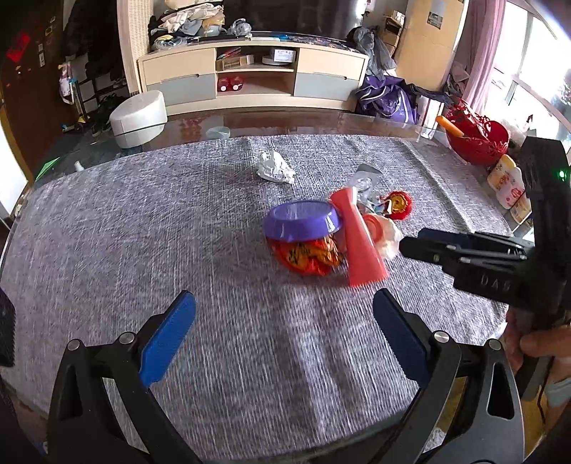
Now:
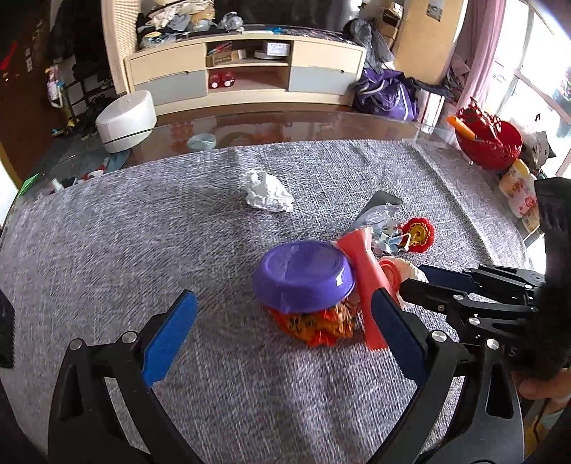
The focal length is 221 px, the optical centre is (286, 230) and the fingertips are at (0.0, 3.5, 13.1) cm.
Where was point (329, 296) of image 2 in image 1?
[319, 230]
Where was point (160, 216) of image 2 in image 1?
[185, 185]
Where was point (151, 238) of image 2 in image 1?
[177, 201]
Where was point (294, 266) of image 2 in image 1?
[294, 212]
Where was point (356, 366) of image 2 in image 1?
[345, 301]
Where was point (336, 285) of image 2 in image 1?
[326, 223]
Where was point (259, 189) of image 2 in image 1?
[268, 163]
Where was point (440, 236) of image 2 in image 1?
[421, 211]
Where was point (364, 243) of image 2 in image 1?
[350, 197]
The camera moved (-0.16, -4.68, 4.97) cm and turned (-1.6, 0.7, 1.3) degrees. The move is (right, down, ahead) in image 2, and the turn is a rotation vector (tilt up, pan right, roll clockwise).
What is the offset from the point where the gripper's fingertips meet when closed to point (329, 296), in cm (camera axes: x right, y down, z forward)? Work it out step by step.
In image 1: (319, 230)
Lens distortion: small
With the camera's turn undone = (319, 230) rotated by (1.6, -0.7, -1.3) degrees = (316, 223)
Disparity in y = 223 - 296 = -73 px
Pixels from centre = 223 - 230 = -7 px
Depth = (focal length * move down - pixels from centre * move ahead) / disparity = (221 * (-4.68) - (-7) * 4.97) / (-73) = (-1034.28 - (-34.79)) / (-73) = -999.49 / (-73) = 13.7 cm
Right of the camera ≈ 2.8 cm
Down from the camera ≈ 4.3 cm
Offset = (right, down, depth) - fingertips = (2.8, 4.3, 13.7) - (0.0, 3.5, 13.1) = (2.8, 0.8, 0.6) cm
Is that point where the fingertips would close? maybe
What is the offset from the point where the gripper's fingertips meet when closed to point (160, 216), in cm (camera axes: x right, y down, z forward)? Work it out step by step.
In image 1: (185, 185)
Lens distortion: too large to triangulate
Depth by eye ≈ 20.3 cm
Right of the camera ≈ -13.2 cm
Down from the camera ≈ -1.4 cm
Offset = (right, down, depth) - fingertips = (-13.2, -1.4, 20.3) - (0.0, 3.5, 13.1) = (-13.2, -4.9, 7.2) cm
Is that point where the fingertips would close? no
